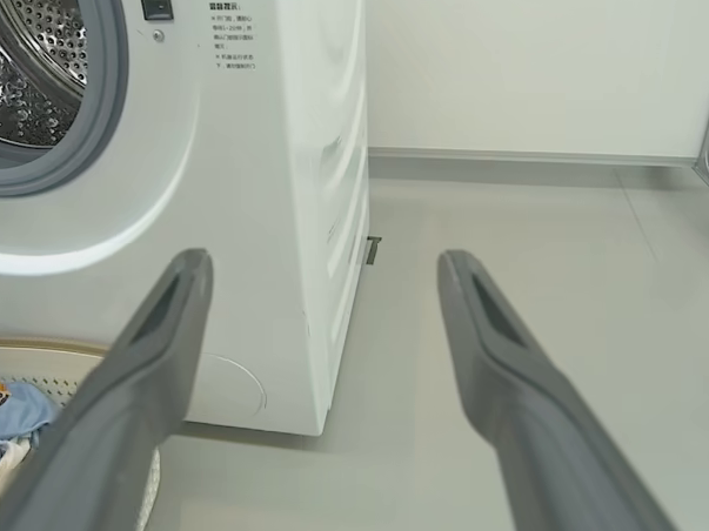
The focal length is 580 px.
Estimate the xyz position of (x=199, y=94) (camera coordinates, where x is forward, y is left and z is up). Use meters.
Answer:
(0.417, 0.116, 0.127)

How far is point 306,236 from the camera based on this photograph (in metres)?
0.491

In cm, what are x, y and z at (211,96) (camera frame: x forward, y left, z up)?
(41.6, 10.7, 12.5)

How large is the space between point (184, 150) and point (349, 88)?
30.4cm

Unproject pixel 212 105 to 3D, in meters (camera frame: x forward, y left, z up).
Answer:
(0.419, 0.107, 0.120)

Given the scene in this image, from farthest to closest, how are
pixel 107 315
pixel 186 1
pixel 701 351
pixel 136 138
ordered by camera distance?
pixel 701 351 → pixel 107 315 → pixel 136 138 → pixel 186 1

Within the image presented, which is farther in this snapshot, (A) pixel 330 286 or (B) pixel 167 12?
(A) pixel 330 286

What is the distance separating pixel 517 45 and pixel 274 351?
2.265 ft

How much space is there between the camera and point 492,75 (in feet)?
3.232

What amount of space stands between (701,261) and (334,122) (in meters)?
0.641

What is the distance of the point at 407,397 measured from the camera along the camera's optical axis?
2.271 ft

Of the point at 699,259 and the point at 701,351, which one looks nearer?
the point at 701,351

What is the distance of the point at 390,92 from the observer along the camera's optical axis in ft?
3.343

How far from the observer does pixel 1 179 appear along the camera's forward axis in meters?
0.493

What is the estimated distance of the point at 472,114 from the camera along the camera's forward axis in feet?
3.369

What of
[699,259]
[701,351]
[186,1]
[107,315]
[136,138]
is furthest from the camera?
[699,259]

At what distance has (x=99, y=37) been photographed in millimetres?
416

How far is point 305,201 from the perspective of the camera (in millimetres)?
481

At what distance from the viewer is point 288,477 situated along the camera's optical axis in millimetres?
599

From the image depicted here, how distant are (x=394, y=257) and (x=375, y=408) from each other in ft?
1.067

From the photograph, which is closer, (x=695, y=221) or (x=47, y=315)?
(x=47, y=315)

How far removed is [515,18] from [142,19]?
69.5 cm

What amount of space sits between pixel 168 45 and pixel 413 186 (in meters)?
0.782
